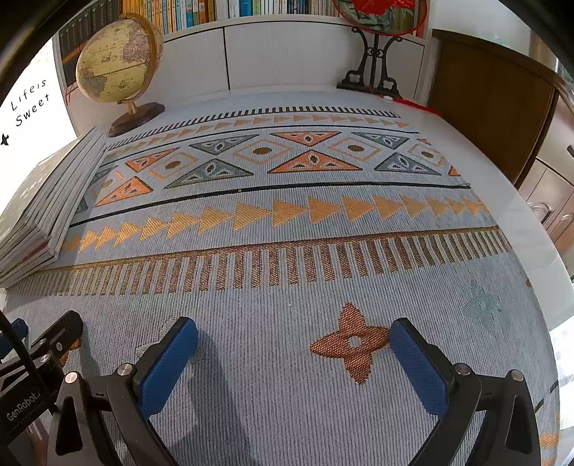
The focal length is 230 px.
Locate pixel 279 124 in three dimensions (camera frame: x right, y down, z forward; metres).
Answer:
(-0.009, -0.140, 0.272)

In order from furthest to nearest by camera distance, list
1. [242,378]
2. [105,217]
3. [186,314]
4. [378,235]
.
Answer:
1. [105,217]
2. [378,235]
3. [186,314]
4. [242,378]

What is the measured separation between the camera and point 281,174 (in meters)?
0.194

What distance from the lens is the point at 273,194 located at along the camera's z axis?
177 millimetres

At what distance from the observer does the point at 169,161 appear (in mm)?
226

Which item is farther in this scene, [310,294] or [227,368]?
[310,294]

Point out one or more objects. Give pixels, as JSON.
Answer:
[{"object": "brown cabinet", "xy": [485, 104]}, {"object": "bookshelf", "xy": [274, 5]}]

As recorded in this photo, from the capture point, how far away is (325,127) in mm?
266

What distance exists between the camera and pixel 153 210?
171 mm

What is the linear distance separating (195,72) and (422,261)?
0.572 meters

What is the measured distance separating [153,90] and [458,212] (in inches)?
25.13

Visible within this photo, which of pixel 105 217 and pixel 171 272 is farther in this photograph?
pixel 105 217

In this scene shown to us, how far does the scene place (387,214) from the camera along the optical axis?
0.526 feet

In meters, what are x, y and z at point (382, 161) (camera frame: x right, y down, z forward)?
(0.096, -0.074, 0.211)

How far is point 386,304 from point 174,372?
0.112m

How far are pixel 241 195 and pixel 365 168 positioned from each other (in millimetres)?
117

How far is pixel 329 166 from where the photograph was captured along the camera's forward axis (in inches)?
8.00

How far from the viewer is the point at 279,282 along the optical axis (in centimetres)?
12.6
